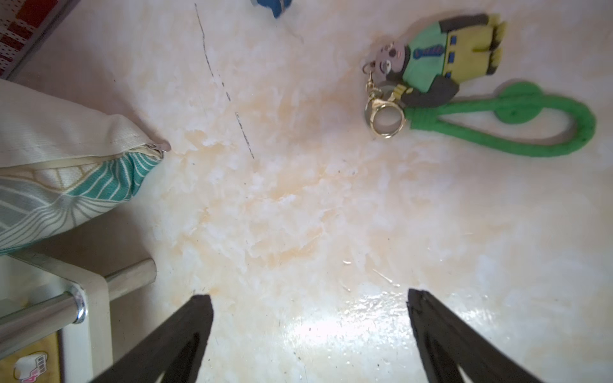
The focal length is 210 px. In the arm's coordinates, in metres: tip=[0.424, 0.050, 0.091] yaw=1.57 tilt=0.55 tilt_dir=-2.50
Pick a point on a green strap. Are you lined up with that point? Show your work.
Green strap: at (520, 102)
Going straight down, the gripper lands at: (344, 254)
Error right in the picture ≈ 0.102 m
Error up in the picture ≈ 0.096 m
Picture right, in the arm's axes = (cos(yaw), sin(yaw)) = (cos(1.57), sin(1.57)) = (0.001, 1.000)
Picture up, in the arm's axes = (-sin(yaw), cos(yaw)) = (-1.000, 0.001)
Move = error right · picture right + error up · picture up = 0.102 · (0.001, 1.000) + 0.096 · (-1.000, 0.001) = (-0.096, 0.102) m
New position = tip + move = (0.424, 0.050) + (-0.096, 0.102) = (0.328, 0.152) m
Length of the move = √((-0.096)² + 0.102²) = 0.140 m
Lined up (within 0.02 m)? 0.140 ≥ 0.02, so no
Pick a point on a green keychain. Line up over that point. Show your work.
Green keychain: at (420, 99)
Going straight down, the gripper lands at: (344, 254)
Error right in the picture ≈ 0.049 m
Error up in the picture ≈ 0.101 m
Picture right, in the arm's axes = (cos(yaw), sin(yaw)) = (cos(1.57), sin(1.57)) = (0.001, 1.000)
Picture up, in the arm's axes = (-sin(yaw), cos(yaw)) = (-1.000, 0.001)
Move = error right · picture right + error up · picture up = 0.049 · (0.001, 1.000) + 0.101 · (-1.000, 0.001) = (-0.101, 0.049) m
New position = tip + move = (0.424, 0.050) + (-0.101, 0.049) = (0.323, 0.099) m
Length of the move = √((-0.101)² + 0.049²) = 0.112 m
Lined up before moving (within 0.02 m)? 0.112 ≥ 0.02, so no
